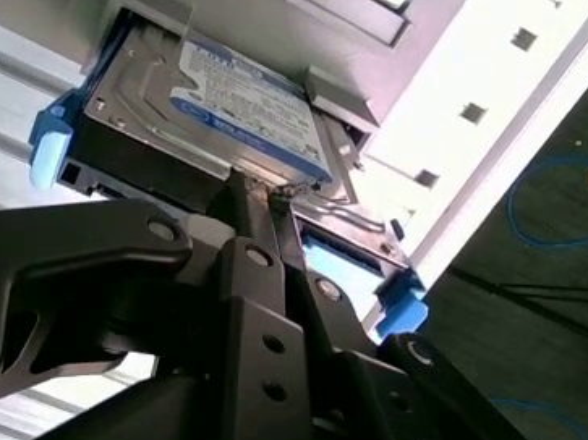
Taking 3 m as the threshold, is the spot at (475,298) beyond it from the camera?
No
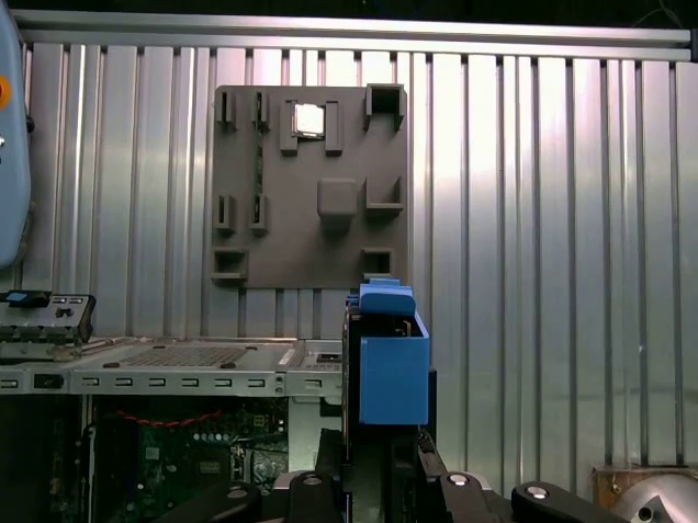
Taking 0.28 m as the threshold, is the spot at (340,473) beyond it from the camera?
No
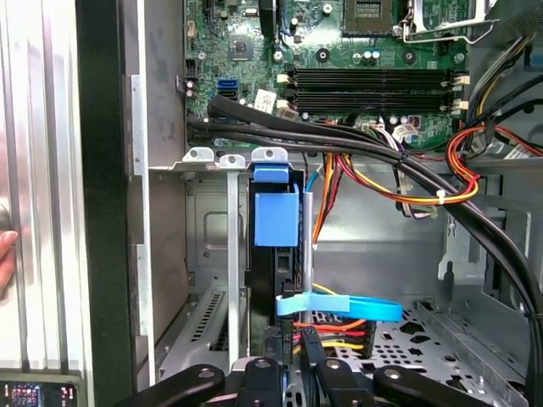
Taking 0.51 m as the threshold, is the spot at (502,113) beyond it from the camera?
No
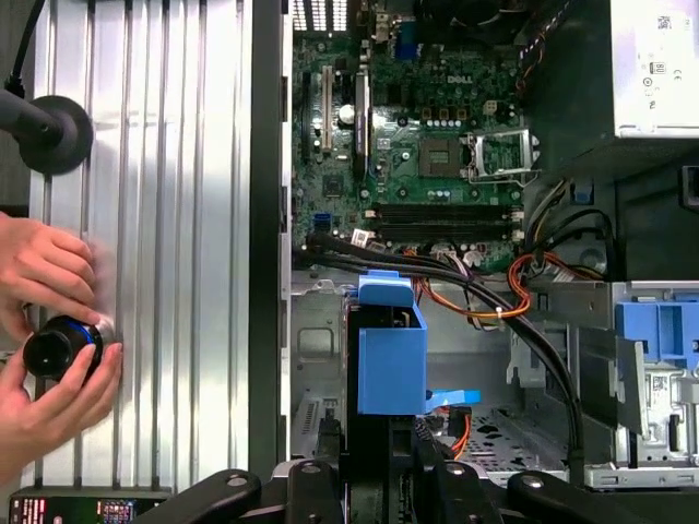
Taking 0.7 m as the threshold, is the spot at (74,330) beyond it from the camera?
No
